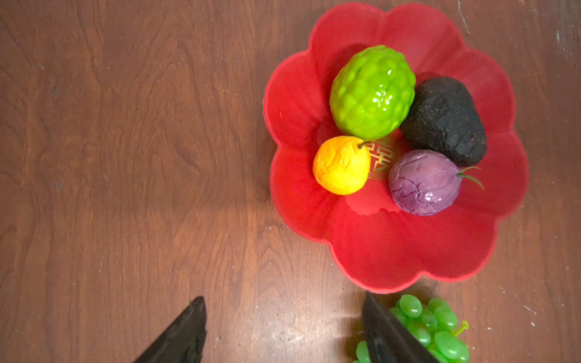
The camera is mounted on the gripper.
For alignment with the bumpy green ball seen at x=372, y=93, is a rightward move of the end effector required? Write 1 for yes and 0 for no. 1
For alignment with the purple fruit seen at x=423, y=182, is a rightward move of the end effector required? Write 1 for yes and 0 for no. 1
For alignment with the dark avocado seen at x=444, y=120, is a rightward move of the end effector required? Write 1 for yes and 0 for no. 1
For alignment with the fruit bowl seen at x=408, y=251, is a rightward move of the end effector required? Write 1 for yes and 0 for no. 1
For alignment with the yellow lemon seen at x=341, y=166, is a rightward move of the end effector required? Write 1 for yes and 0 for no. 1
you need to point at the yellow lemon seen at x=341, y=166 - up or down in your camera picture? Up
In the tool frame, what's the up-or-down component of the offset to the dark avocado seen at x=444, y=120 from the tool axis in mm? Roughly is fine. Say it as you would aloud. Fifty-four millimetres up
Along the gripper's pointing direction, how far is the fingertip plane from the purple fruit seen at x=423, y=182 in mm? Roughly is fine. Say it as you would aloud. One hundred millimetres
